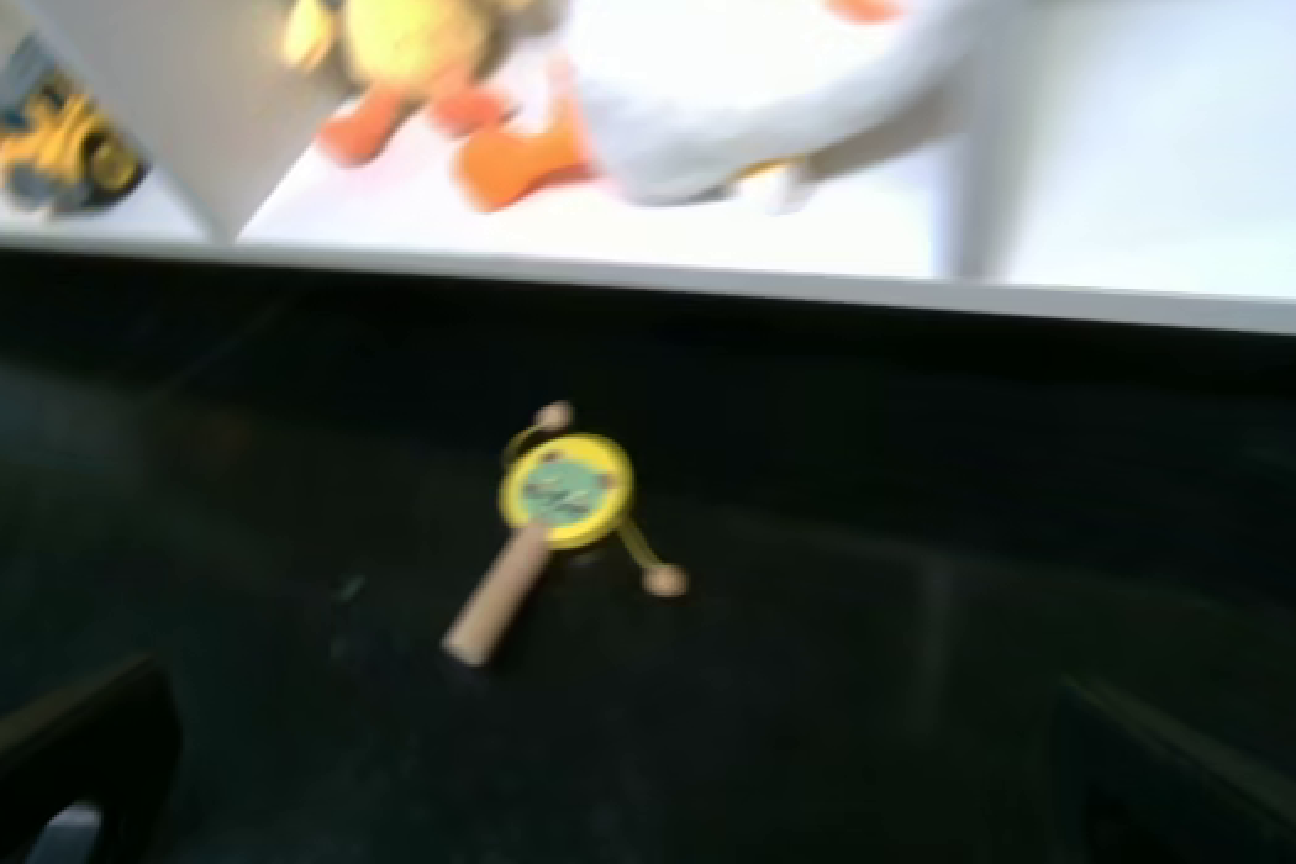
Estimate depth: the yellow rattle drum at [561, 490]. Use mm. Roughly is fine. 332 mm
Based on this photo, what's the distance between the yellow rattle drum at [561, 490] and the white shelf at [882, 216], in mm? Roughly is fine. 158 mm
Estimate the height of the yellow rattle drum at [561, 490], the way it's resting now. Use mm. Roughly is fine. 18 mm
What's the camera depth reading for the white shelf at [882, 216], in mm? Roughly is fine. 254 mm
